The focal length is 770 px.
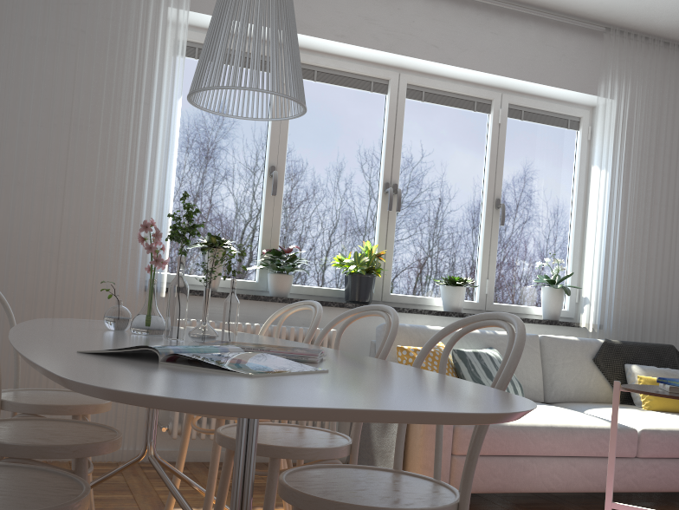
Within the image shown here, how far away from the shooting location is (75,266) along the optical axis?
388 cm

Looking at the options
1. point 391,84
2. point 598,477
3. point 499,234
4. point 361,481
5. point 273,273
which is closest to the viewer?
point 361,481

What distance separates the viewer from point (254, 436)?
58.7 inches

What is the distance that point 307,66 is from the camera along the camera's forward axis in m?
4.72

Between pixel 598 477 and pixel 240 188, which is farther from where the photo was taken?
pixel 240 188

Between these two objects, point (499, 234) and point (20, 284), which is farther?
point (499, 234)

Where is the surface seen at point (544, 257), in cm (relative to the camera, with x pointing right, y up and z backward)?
(141, -2, -536)

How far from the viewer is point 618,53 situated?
17.2ft

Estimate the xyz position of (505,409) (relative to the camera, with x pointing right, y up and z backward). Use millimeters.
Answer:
(236, -221, -1099)

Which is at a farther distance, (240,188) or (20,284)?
(240,188)

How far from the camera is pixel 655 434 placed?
389cm

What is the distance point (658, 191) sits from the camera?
5.33 m

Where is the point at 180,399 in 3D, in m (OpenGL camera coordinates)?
(-0.19, -0.17, -0.92)

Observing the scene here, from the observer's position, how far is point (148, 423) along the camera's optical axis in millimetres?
2539

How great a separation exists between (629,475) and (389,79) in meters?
2.70

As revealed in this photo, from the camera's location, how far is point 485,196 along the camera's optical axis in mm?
5163

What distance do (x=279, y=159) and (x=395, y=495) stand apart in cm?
322

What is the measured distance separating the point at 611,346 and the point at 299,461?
2984 mm

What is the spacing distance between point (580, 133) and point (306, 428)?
380cm

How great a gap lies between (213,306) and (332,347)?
2.27 ft

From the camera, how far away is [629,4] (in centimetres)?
489

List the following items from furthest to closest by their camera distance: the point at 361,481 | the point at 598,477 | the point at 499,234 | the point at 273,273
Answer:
the point at 499,234, the point at 273,273, the point at 598,477, the point at 361,481

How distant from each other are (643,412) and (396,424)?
1.59 meters
